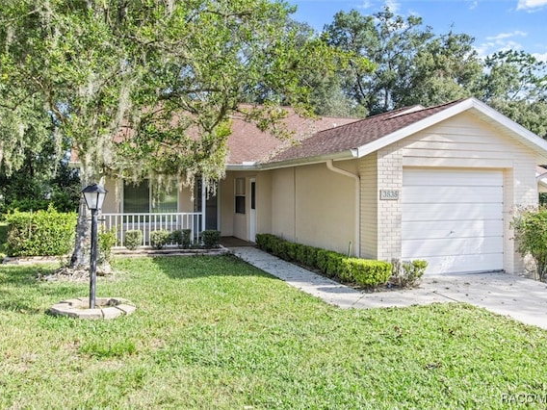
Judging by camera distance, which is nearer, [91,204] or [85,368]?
[85,368]

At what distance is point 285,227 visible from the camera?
12.1 m

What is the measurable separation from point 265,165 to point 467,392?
8.88 metres

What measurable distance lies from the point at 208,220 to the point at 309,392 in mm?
11803

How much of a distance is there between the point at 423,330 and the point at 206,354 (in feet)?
8.53

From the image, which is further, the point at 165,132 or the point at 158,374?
the point at 165,132

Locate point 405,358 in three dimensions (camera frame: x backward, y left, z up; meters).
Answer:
(-4.24, -1.31, -1.52)

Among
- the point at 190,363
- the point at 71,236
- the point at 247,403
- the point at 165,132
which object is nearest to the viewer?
the point at 247,403

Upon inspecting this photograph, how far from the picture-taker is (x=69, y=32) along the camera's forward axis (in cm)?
601

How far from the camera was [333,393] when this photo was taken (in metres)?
3.49

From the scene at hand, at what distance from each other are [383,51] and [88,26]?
102ft

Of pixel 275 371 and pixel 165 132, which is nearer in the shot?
pixel 275 371

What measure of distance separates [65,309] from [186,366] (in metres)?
2.45

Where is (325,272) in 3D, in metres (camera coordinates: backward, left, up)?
(-8.89, -1.07, -1.41)

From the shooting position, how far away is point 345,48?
33262 mm

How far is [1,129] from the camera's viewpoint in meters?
14.1

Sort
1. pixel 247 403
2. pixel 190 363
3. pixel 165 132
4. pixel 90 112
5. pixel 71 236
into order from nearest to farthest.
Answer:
pixel 247 403
pixel 190 363
pixel 90 112
pixel 165 132
pixel 71 236

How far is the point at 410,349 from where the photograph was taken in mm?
4476

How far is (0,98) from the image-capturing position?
482 inches

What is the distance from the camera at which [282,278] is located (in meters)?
8.40

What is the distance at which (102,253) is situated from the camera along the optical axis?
856 centimetres

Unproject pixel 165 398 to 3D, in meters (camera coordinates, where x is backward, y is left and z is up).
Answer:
(-3.36, 0.86, -1.54)

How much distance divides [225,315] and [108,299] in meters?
1.76
